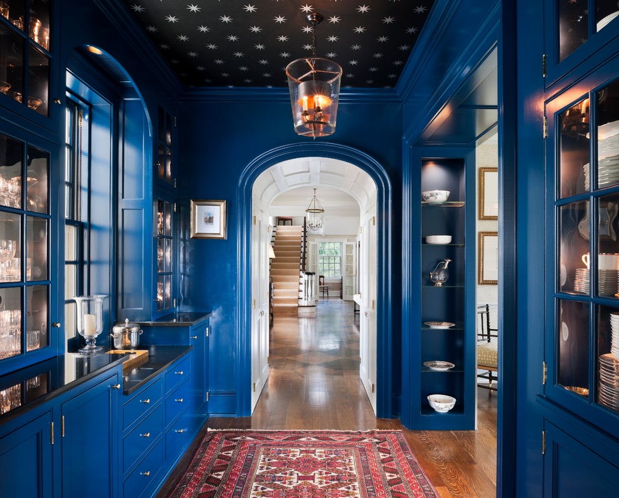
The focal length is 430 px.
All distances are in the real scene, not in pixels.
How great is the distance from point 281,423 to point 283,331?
492 cm

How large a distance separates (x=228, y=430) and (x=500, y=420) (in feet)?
8.48

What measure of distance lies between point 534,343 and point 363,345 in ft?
12.0

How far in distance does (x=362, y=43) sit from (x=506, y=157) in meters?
1.96

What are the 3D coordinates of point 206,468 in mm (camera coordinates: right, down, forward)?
(-722, 1543, 3035)

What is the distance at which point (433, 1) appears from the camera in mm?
2779

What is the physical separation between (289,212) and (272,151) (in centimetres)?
731

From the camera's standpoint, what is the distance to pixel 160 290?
147 inches

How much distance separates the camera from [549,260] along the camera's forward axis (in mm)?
1573

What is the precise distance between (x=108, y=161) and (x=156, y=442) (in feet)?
6.85

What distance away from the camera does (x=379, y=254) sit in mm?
4234

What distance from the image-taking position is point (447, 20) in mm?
2650

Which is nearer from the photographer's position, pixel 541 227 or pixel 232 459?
pixel 541 227

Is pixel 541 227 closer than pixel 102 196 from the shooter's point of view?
Yes

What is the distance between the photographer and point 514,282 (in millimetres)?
1848

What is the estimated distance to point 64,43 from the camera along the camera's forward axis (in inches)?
86.2

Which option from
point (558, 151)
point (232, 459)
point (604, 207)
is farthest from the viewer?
point (232, 459)

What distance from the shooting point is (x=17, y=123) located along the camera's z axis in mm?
1829

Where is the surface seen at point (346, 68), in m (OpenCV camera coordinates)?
(0.32, -1.57, 3.76)

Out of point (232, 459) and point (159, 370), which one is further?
point (232, 459)

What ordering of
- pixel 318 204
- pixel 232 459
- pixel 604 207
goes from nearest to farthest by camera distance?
pixel 604 207, pixel 232 459, pixel 318 204

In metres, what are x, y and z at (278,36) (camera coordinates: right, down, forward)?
(-0.23, -1.59, 3.24)

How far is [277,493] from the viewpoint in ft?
8.93
